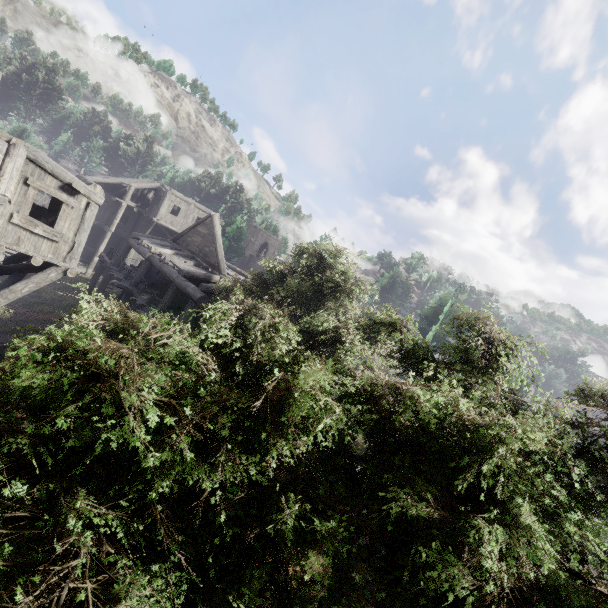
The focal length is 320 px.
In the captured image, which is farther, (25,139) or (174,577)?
(25,139)

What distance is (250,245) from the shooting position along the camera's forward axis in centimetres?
5214

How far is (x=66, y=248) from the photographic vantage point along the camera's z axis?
11.3 meters

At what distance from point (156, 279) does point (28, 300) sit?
290 inches

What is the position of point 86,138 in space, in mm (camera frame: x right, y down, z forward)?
(-47326, -36075, 70554)

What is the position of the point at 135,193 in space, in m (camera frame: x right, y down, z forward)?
(-18.31, -12.04, 35.14)

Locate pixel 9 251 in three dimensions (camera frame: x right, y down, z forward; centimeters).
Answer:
(-2223, -398, 2454)

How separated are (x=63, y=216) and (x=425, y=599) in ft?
44.4

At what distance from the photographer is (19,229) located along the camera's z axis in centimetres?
1035

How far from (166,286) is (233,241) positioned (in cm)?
1804

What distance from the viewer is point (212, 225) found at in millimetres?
20422

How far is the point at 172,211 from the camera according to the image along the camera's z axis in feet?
110

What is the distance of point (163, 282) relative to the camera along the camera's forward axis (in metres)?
21.7

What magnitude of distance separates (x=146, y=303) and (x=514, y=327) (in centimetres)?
7836

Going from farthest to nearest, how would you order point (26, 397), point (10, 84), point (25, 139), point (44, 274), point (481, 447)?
point (10, 84), point (25, 139), point (44, 274), point (26, 397), point (481, 447)

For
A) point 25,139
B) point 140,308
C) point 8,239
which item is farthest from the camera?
point 25,139

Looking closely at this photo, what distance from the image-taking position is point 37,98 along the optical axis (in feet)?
208

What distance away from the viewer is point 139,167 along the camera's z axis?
6382 centimetres

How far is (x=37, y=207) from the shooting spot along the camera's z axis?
1376cm

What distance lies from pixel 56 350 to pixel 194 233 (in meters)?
20.8

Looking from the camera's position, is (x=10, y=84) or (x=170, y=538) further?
(x=10, y=84)

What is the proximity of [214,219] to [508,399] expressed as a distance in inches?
737
